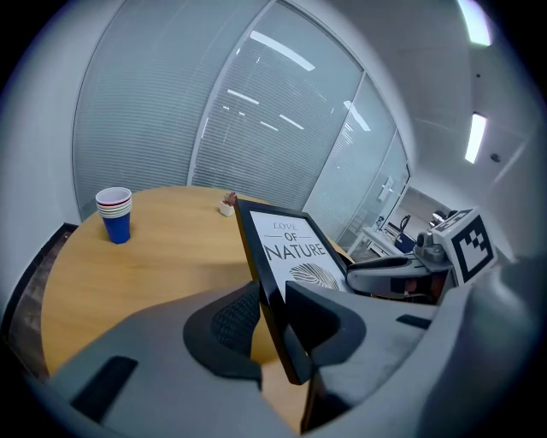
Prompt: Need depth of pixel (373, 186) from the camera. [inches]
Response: That's 70.7in.

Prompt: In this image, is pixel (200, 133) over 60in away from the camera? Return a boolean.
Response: False

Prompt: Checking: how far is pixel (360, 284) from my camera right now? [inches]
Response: Depth: 5.4in.

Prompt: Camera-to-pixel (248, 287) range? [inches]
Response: I'd estimate 3.7in.

